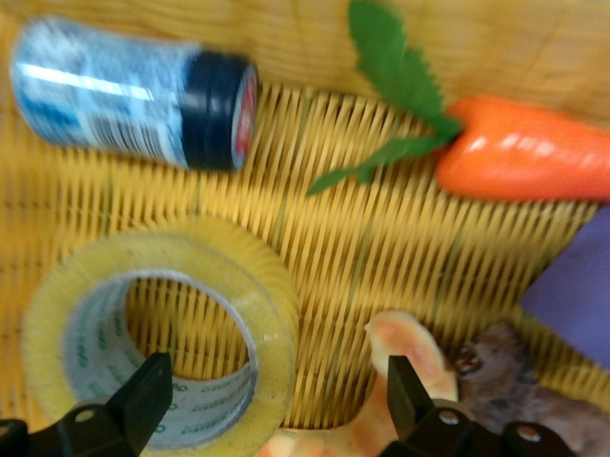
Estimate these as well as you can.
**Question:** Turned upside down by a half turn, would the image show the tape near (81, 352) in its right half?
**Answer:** yes

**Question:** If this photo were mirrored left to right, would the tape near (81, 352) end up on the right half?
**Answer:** yes

